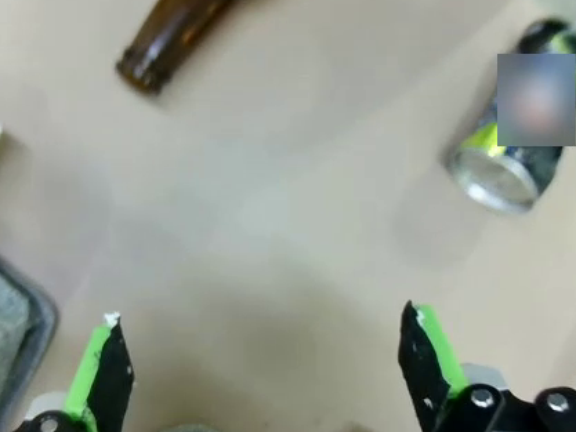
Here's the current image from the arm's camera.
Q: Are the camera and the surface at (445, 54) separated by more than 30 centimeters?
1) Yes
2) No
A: 2)
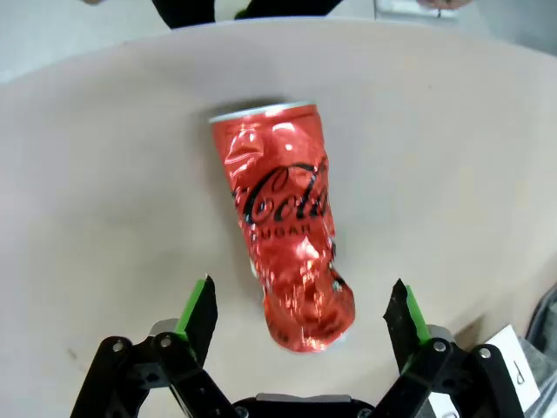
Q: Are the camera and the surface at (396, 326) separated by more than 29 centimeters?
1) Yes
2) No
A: 2)
